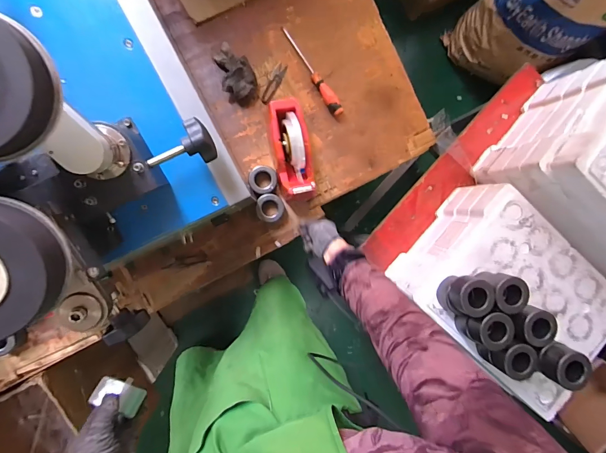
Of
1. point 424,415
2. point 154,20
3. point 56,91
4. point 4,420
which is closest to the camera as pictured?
point 424,415

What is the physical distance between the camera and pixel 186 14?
710 millimetres

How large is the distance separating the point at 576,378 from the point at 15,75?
0.812 metres

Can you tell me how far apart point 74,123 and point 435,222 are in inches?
26.54

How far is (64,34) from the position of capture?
0.478m

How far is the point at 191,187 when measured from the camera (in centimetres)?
54.1

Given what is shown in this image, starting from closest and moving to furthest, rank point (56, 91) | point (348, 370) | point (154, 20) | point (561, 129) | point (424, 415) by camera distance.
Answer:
point (424, 415), point (56, 91), point (154, 20), point (561, 129), point (348, 370)

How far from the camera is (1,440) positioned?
865 millimetres

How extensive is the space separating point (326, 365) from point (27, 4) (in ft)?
2.273

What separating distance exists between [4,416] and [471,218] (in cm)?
122.2

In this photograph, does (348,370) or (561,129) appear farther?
(348,370)

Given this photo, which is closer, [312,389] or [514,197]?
[312,389]

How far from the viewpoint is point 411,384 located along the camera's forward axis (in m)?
0.327

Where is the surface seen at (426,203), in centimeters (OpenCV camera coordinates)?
(28.2, -5.2, 74.8)

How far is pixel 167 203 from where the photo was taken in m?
0.544

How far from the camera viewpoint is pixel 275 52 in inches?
28.71

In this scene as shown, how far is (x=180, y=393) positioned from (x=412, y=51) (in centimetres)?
144.0

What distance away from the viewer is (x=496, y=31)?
1152 millimetres

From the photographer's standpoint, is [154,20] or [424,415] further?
[154,20]

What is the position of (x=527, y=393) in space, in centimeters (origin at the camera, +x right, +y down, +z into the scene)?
(42.8, 31.8, 62.6)

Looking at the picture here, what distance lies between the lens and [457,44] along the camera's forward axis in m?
1.322

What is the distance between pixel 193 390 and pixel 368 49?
0.834m

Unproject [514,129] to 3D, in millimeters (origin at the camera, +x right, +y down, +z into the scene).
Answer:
(482, -221, 734)
